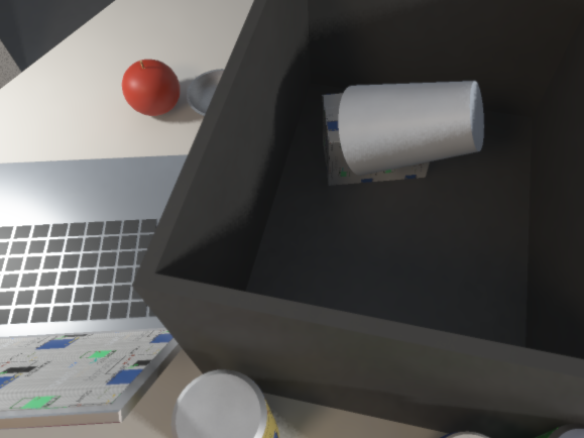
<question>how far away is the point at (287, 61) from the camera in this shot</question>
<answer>535 millimeters.</answer>
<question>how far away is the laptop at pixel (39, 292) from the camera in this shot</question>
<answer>534 millimeters.</answer>
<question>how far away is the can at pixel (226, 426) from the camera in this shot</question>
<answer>352 millimeters.</answer>
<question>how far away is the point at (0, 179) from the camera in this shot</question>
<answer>611 millimeters.</answer>
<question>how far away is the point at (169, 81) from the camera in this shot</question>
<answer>627 millimeters.</answer>
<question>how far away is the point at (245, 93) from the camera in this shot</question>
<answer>415 millimeters.</answer>
